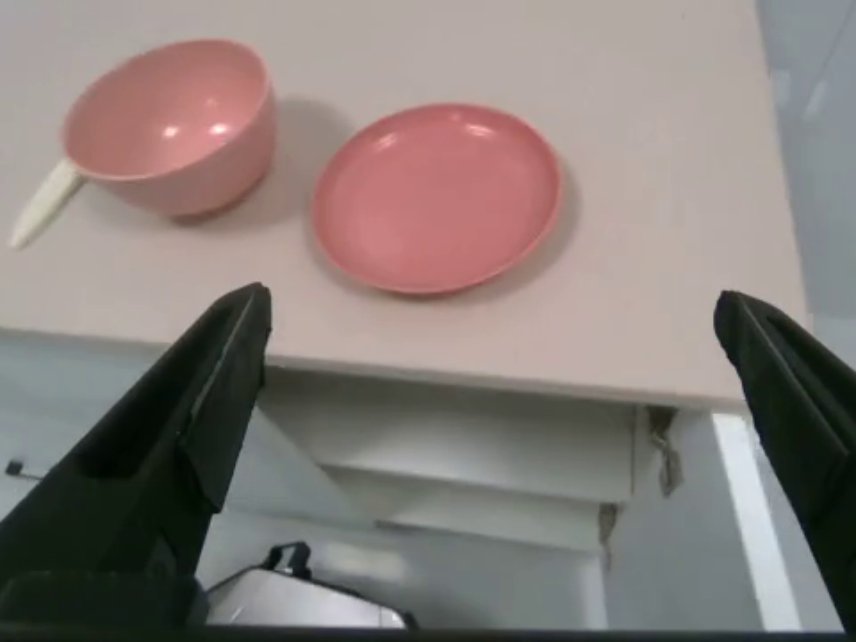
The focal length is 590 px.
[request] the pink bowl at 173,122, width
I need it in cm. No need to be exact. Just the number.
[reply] 14
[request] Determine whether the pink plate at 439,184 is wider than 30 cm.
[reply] No.
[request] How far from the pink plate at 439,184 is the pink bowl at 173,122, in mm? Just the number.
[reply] 217
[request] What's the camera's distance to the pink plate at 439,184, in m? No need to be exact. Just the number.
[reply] 0.41
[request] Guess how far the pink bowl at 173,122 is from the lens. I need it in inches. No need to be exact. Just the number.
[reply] 18
